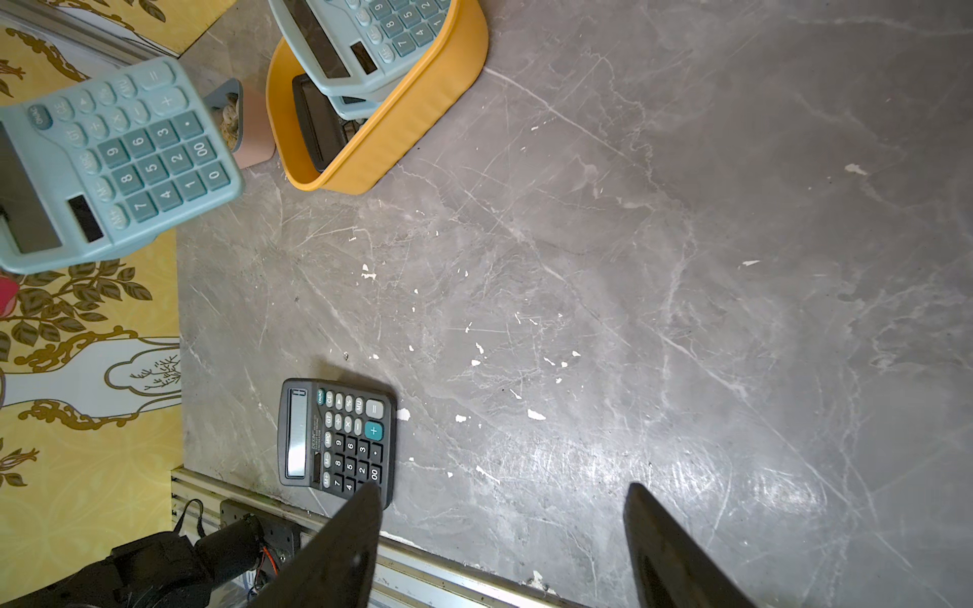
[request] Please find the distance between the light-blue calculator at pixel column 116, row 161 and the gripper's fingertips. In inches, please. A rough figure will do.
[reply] Around 14 inches.
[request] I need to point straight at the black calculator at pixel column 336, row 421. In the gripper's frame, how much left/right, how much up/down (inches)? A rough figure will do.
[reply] 7 inches to the left / 8 inches down.
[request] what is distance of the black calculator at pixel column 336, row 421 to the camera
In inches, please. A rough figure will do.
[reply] Around 15 inches.
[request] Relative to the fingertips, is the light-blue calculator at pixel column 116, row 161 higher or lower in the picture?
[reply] Higher.
